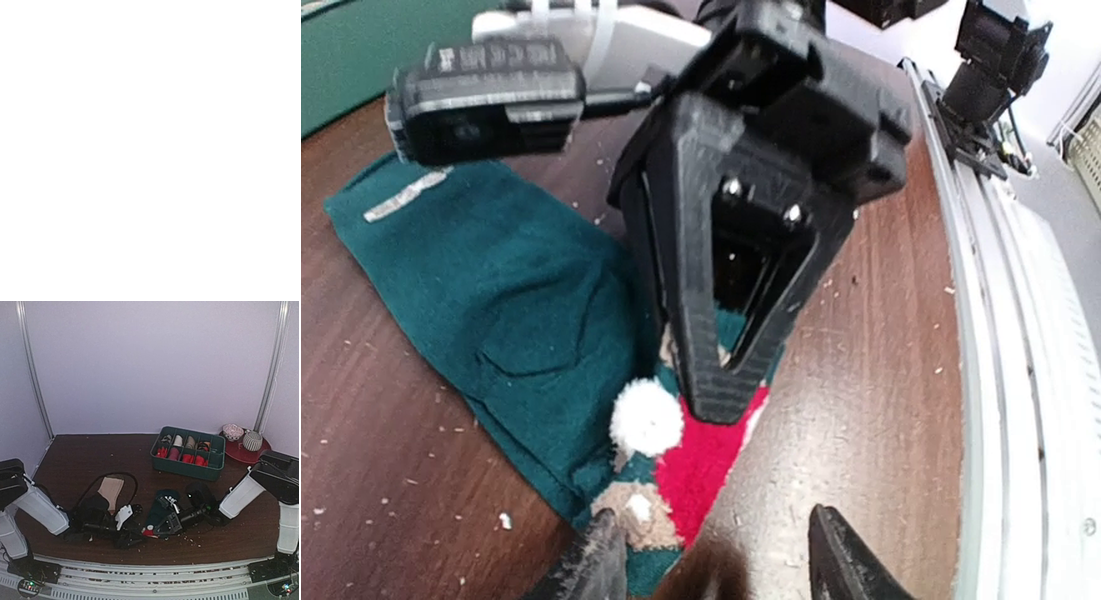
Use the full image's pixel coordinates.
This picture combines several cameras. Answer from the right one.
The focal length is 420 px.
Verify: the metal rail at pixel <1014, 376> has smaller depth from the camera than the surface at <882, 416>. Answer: No
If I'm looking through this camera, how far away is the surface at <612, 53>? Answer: About 10.3 centimetres
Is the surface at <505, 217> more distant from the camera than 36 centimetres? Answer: No
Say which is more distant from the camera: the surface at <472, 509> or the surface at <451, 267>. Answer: The surface at <451, 267>
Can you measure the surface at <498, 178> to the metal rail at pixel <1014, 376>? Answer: About 27.5 centimetres
